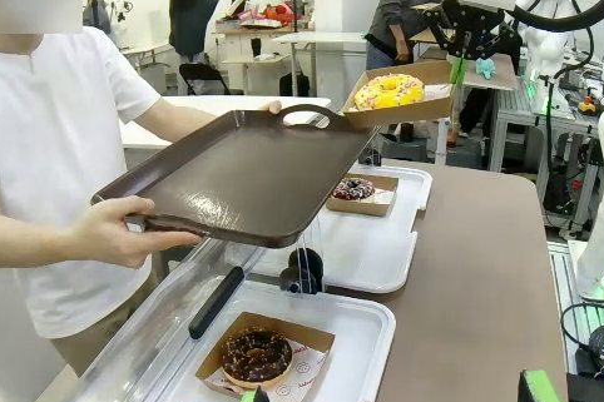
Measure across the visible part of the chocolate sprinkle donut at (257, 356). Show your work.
Actual size ≈ 8.8 cm
Edge pixels: (222, 355), (291, 355)
Apparent size = 291 - 222 = 69 px
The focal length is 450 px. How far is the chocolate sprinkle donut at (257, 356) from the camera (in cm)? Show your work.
Distance = focal length × actual size / apparent size = 450 × 8.8 / 69 = 57.4 cm
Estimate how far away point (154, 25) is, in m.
3.67
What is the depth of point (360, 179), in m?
0.99
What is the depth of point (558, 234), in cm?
259.8
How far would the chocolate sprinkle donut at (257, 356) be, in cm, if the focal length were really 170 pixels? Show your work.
Distance = focal length × actual size / apparent size = 170 × 8.8 / 69 = 21.7 cm
